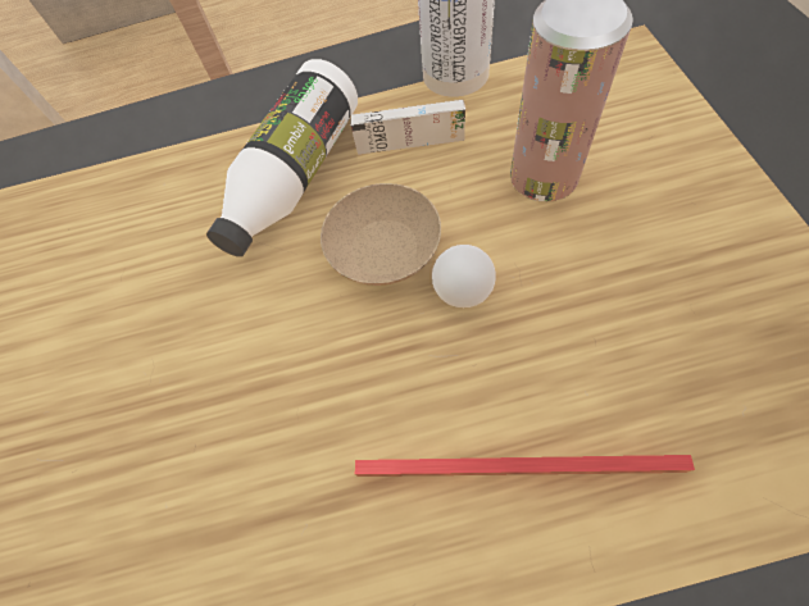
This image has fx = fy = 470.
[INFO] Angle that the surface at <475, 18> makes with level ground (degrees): 90°
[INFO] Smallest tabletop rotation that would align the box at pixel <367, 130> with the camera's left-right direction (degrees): 4°
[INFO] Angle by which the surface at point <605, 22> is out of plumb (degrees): 90°
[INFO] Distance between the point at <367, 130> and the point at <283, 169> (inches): 3 inches
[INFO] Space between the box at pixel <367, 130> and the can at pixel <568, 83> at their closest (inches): 2 inches
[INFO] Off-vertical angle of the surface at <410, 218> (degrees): 53°
